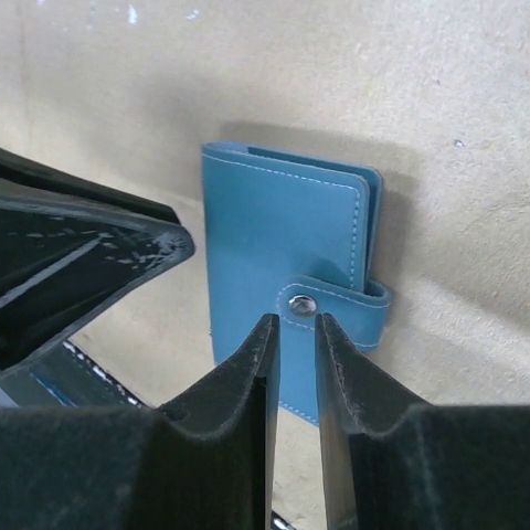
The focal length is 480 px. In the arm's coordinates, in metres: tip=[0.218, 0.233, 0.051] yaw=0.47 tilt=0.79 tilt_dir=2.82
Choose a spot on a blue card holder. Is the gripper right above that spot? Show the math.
Blue card holder: pixel (290, 203)
Going straight down, the gripper lands at: (329, 301)
Offset right in the picture ≈ -0.018 m
Offset up in the picture ≈ 0.031 m
Picture right, in the arm's axes = (cos(yaw), sin(yaw)) = (cos(0.47), sin(0.47)) = (0.892, 0.453)
Picture up, in the arm's axes = (-sin(yaw), cos(yaw)) = (-0.453, 0.892)
Move = offset right × picture right + offset up × picture up = -0.018 × (0.892, 0.453) + 0.031 × (-0.453, 0.892) = (-0.030, 0.019) m
Goal = tip + move = (0.218, 0.233) + (-0.030, 0.019) = (0.188, 0.252) m
Length of the move = √((-0.030)² + 0.019²) = 0.036 m
Lined up (within 0.02 m)? 0.036 ≥ 0.02, so no
